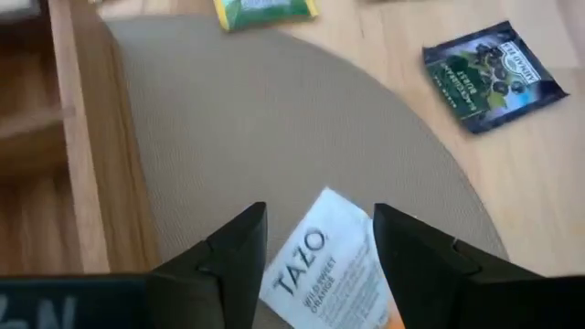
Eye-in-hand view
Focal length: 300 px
The dark packet at x=494, y=81 stays where it is. Does the wooden tray at x=69, y=103 need to be moved left or right to reach it?
=> Right
Along the gripper's pointing axis, does a displacement of 70 millimeters bring the fingertips beyond the plane level with the dark packet at x=494, y=81?
=> No
hey, quick one: if someone slid the wooden tray at x=69, y=103 over to the dark packet at x=494, y=81, would it be getting closer to the camera or farther from it?
=> Farther
